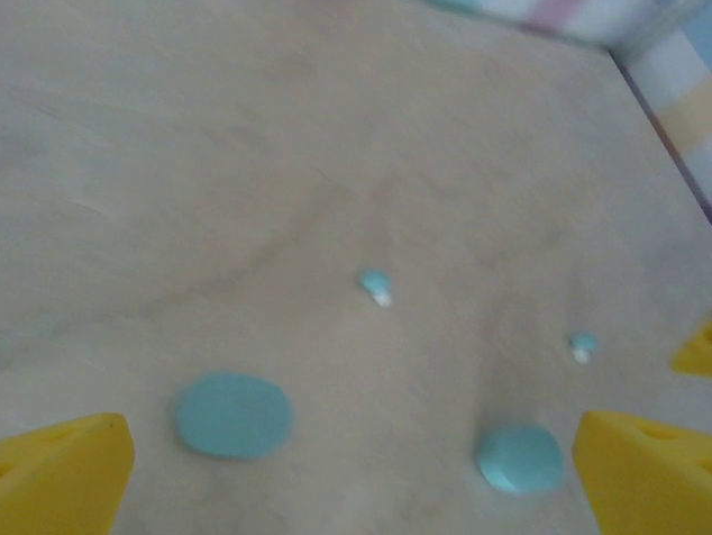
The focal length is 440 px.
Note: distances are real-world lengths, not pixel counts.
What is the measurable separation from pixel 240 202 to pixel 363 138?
136mm

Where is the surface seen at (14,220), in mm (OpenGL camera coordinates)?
(-190, 26, -239)

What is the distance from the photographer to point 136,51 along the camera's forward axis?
321mm

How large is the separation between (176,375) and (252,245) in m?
0.10

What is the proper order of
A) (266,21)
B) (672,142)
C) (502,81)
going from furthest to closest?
(672,142) > (502,81) > (266,21)

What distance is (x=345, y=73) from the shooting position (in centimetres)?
41.4

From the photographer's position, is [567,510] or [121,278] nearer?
[121,278]

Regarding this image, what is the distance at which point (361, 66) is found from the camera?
42.8 centimetres

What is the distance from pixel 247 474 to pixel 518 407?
210mm

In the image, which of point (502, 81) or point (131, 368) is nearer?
point (131, 368)

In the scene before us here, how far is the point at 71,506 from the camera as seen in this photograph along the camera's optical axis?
7.6 cm

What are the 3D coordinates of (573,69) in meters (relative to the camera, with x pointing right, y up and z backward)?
(0.317, 0.289, -0.643)

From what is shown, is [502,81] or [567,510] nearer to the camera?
[567,510]

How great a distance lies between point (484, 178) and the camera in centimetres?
44.0

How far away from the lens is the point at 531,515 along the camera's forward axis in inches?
12.00

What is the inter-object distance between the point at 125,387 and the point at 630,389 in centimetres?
41.6

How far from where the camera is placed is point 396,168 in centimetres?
39.1

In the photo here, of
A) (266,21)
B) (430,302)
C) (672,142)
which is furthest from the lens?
(672,142)

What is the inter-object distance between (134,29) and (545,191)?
413 mm

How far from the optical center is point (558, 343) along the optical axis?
38.9cm

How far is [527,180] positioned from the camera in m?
0.47

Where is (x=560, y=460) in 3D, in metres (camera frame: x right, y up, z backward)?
(0.141, -0.133, -0.303)

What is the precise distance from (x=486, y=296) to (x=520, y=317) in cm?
3.7
